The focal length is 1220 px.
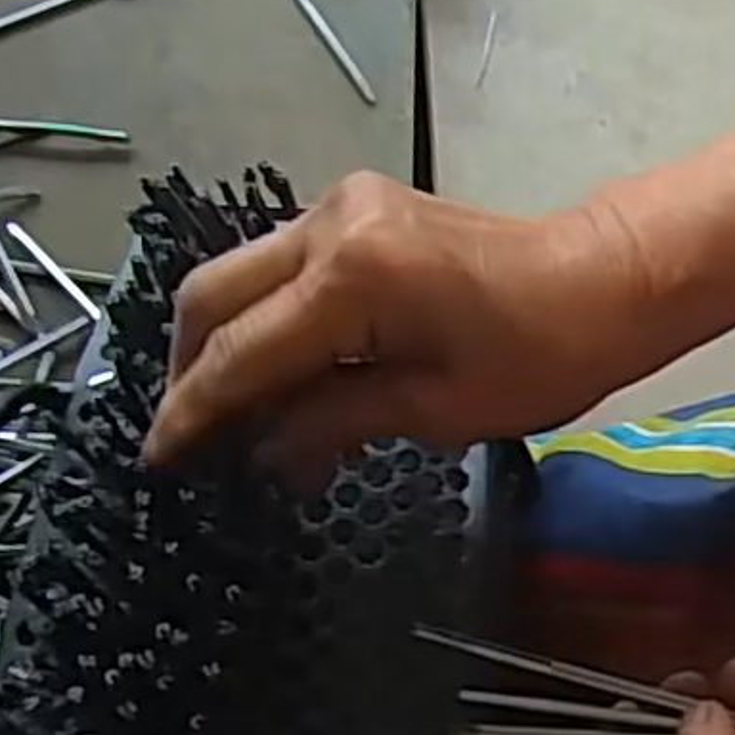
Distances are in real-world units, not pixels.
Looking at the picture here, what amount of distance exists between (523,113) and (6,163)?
68.5 cm

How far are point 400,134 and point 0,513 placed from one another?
23.0cm

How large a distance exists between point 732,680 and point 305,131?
32.5 centimetres

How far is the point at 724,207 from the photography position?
31.0cm

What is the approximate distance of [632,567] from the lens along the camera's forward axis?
1.428 ft

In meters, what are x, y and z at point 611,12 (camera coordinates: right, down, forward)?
(0.248, -0.362, 1.200)

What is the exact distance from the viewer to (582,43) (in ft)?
3.922

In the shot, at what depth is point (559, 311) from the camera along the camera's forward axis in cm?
30.4

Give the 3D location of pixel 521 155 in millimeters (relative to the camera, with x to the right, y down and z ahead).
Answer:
(146, -201, 1137)

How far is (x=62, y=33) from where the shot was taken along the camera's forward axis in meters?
0.594

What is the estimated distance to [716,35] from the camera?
116.8 cm

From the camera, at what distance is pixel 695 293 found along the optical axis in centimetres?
31.1

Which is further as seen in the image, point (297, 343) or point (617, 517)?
point (617, 517)

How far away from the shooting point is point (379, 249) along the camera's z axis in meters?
0.290

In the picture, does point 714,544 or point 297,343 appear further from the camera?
point 714,544

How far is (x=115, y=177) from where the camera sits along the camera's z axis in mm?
556

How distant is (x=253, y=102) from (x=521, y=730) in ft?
1.094

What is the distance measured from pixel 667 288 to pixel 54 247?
0.319 metres

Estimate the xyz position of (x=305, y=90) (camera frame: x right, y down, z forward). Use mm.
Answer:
(-29, -129, 565)

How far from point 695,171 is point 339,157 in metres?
0.249
